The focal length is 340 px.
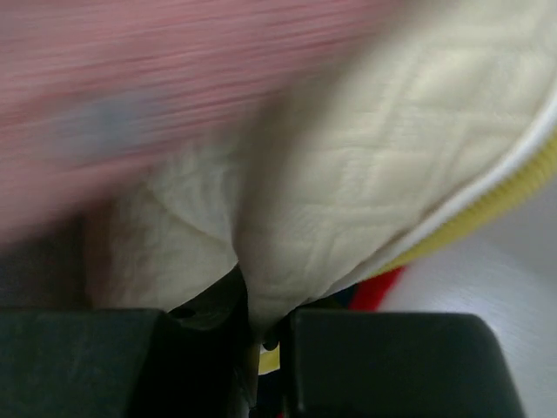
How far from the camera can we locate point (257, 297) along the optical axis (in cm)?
8.9

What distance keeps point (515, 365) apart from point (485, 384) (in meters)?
0.165

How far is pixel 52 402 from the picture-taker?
28mm

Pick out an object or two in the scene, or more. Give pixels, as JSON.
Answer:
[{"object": "cream quilted pillow", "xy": [374, 157]}, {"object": "blurred pillowcase", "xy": [130, 70]}]

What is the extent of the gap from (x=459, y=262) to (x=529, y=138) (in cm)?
6.6

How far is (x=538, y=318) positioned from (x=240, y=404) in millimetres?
142

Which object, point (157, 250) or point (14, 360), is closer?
point (14, 360)

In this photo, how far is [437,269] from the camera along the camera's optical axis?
6.98 inches

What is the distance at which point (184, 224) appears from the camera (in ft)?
0.426

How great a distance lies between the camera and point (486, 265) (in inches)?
6.39

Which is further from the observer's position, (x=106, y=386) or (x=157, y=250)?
(x=157, y=250)

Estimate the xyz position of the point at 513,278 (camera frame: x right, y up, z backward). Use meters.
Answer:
(0.104, -0.033, -0.155)

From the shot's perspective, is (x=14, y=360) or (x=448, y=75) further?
(x=448, y=75)

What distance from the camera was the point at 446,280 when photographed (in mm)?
175

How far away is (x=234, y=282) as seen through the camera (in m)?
0.097

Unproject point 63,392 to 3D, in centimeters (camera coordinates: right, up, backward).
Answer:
(-1.9, -1.6, -2.9)

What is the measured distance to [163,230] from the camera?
12.9 cm

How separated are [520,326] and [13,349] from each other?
185mm
